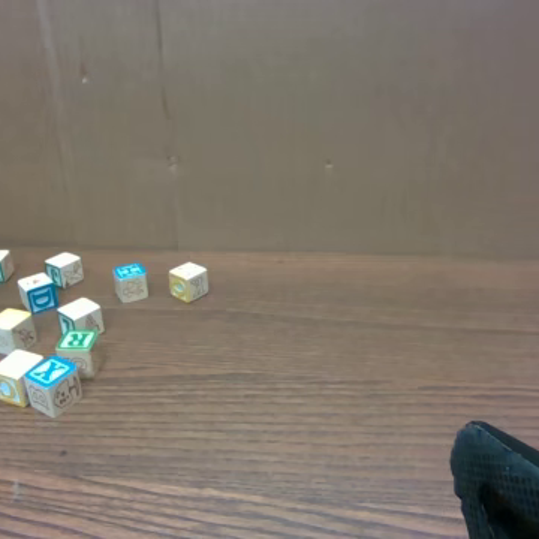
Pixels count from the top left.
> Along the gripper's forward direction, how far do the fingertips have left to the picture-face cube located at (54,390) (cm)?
Estimated 21.8 centimetres.
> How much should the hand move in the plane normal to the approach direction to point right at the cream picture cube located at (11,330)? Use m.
The gripper should go 0.190 metres left and 0.160 metres down.
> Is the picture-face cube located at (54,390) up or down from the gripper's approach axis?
For pointing at the picture-face cube located at (54,390), the required vertical shift in the end effector's frame is down.
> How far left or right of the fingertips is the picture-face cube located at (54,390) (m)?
About 0.126 metres left, I think.
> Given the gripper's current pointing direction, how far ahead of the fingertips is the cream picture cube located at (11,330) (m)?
0.298 metres forward.
